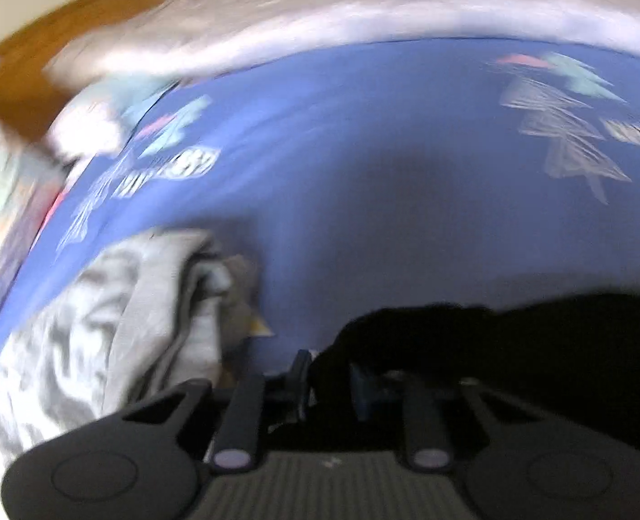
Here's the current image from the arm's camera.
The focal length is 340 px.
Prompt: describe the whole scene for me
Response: a blue patterned sheet is spread out, with a crumpled grey cloth lying on the left and a dark, soft-looking black item on the right. pale fabric runs along the top, with a bit of brown wood in the upper left corner. the black gripper shows at the bottom.

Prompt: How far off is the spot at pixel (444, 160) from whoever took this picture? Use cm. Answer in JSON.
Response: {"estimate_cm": 23.6}

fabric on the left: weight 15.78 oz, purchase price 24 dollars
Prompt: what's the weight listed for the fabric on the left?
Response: 15.78 oz

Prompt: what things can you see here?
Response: blue patterned sheet, crumpled grey cloth, soft black item, pale fabric, brown wood, black gripper

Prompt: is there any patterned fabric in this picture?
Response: yes, there is

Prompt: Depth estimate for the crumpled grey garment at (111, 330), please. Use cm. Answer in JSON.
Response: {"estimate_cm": 13.4}

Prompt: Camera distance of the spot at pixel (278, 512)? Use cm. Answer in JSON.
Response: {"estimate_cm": 4.3}

